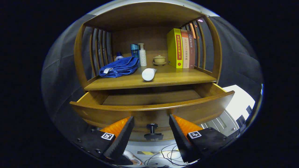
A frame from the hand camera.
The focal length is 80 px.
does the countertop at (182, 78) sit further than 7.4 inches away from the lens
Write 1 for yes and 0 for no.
1
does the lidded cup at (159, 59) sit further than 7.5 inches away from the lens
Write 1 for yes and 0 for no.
1
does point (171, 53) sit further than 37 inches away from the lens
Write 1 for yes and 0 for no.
0
